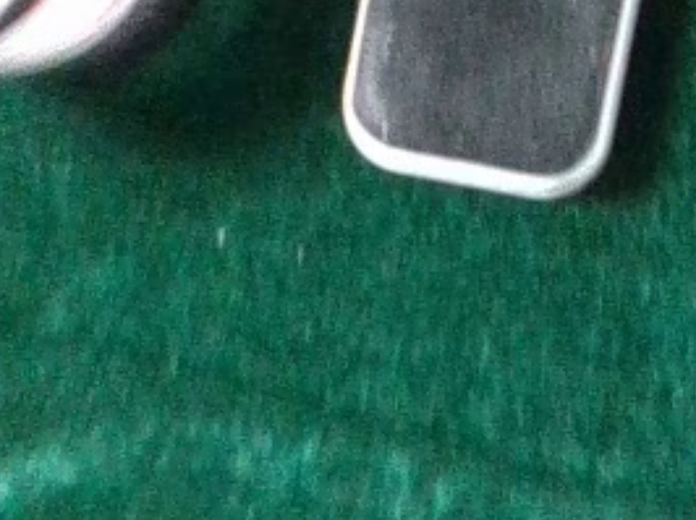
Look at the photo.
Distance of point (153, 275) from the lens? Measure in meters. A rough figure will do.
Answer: 0.39
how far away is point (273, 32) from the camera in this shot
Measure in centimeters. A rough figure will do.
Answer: 38
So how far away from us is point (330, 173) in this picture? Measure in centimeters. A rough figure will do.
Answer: 38
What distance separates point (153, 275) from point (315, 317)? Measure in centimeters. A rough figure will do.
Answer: 4
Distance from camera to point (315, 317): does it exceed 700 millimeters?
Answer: No.
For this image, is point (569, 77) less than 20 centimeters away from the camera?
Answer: No.
